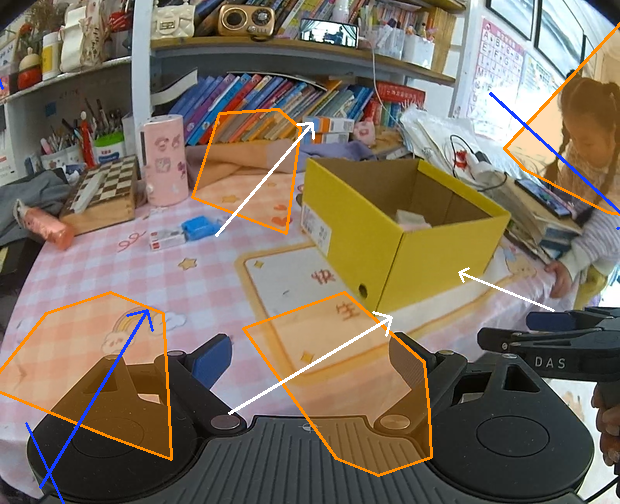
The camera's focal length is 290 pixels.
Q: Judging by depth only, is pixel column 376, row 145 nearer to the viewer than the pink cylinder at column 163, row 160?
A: no
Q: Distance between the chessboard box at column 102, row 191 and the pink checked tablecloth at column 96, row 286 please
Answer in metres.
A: 0.225 m
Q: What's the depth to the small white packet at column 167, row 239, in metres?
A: 0.383 m
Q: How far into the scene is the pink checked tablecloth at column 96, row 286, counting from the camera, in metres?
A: 0.309 m
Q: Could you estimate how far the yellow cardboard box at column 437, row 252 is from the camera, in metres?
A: 0.303 m
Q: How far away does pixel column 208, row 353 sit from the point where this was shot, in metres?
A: 0.110 m
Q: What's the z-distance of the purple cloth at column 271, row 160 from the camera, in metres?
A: 0.622 m
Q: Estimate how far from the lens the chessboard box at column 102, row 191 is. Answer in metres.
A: 0.422 m
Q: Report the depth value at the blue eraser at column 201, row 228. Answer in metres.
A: 0.406 m
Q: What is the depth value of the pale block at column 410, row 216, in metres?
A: 0.484 m
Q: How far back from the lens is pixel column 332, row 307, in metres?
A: 0.337 m
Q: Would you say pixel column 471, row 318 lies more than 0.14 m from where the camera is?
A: yes
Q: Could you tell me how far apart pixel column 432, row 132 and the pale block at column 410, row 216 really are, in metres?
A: 0.380 m
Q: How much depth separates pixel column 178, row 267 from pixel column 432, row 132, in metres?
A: 0.327 m
